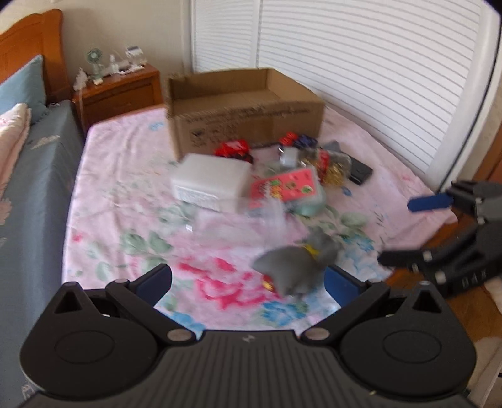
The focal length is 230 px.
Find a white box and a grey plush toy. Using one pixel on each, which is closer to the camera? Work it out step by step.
White box: pixel (210, 182), depth: about 25.4 cm
Grey plush toy: pixel (291, 267), depth: about 18.4 cm
Depths: 18.4 < 25.4
Answer: grey plush toy
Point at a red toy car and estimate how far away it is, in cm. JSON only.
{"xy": [233, 150], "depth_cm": 31.4}
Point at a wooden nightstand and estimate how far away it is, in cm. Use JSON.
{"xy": [119, 91], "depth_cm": 92.0}
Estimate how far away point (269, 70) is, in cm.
49.1
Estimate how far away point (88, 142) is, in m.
0.385
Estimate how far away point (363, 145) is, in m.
0.388
